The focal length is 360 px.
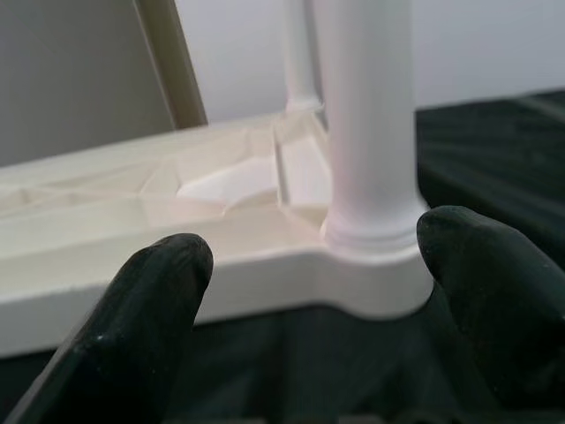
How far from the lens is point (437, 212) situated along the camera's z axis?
0.100 m

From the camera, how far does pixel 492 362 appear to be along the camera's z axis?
71 mm

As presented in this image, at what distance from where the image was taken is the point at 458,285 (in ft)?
0.266

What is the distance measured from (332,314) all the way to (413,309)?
0.038m

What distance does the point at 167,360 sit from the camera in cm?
7.1

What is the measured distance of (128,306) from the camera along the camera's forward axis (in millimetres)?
62

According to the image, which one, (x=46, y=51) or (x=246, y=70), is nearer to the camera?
(x=246, y=70)

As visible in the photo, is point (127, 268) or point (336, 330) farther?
point (336, 330)

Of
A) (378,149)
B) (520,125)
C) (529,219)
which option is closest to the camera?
(378,149)

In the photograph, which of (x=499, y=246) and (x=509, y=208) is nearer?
(x=499, y=246)

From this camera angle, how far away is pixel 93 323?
0.061 m

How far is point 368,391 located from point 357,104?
0.370 feet

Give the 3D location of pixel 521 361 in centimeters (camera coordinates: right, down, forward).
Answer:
(4.3, 2.8, 6.4)

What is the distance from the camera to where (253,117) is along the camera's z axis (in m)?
0.468

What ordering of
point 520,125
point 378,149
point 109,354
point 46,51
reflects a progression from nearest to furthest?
point 109,354 → point 378,149 → point 520,125 → point 46,51

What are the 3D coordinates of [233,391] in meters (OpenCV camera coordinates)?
(-0.021, 0.076, 0.147)

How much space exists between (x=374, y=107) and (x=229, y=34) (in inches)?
14.93

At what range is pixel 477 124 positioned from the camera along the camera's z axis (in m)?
0.412

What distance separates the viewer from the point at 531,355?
0.062 metres

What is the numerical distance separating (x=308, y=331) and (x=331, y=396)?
0.032 meters

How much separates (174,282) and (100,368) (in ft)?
0.079

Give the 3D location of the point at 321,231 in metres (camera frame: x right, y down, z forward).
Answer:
(0.020, 0.012, 0.182)
